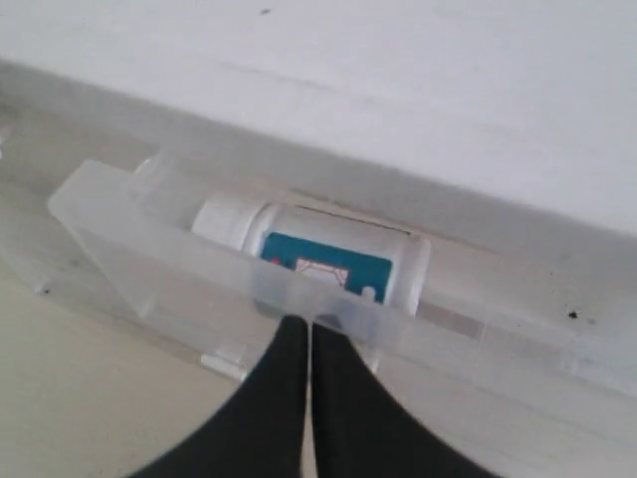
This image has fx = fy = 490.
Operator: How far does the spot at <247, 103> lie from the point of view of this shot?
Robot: 0.119 m
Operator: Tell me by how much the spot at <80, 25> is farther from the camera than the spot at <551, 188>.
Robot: 0.046 m
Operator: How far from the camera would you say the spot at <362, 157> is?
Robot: 0.107 m
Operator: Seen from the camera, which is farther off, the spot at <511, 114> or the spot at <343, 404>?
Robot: the spot at <511, 114>
